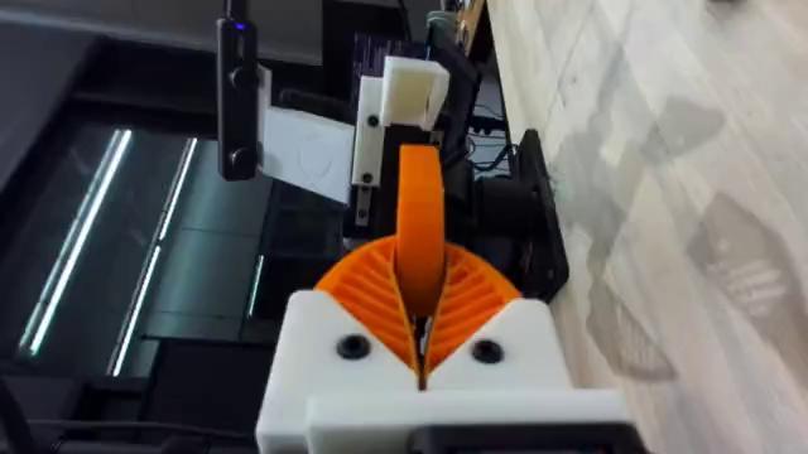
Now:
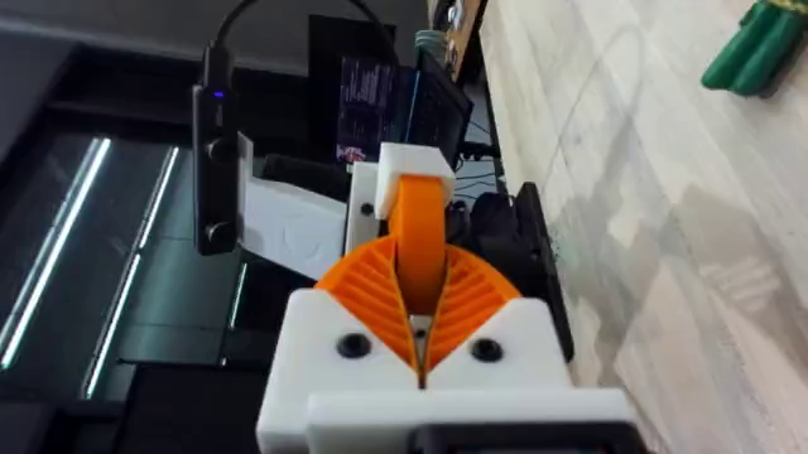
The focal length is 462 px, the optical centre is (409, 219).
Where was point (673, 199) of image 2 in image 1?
[655, 111]
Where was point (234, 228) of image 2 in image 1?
[254, 156]
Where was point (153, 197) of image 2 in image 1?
[172, 189]
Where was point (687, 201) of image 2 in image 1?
[667, 110]
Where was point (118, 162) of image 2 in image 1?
[138, 153]
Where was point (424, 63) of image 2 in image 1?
[434, 38]
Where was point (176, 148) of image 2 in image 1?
[194, 139]
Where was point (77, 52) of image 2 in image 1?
[99, 43]
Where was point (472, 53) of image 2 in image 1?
[483, 29]
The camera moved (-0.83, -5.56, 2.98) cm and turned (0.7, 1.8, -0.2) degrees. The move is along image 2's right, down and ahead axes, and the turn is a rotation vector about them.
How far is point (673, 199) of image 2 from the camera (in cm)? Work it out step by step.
Match in image 1: (655, 111)
Lens distortion: small
With the camera's turn undone = (655, 111) rotated by (-0.7, -1.8, 0.2) degrees = (636, 119)
Parallax in y = 119 - 199 = -80 px
Pixels from centre = 119 - 219 = -100 px
Depth = (focal length * move down - pixels from centre * move ahead) / parallax = (462 * (-5.56) - (-100) * 2.98) / (-80) = (-2568.72 - (-298)) / (-80) = -2270.72 / (-80) = 28.4 cm
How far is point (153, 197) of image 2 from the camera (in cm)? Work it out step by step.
Match in image 1: (172, 189)
Lens distortion: small
With the camera's turn undone = (172, 189) rotated by (-0.7, -1.8, 0.2) degrees = (154, 193)
Parallax in y = 193 - 197 = -4 px, too small to triangulate
Depth by eye ~ 303.6 cm
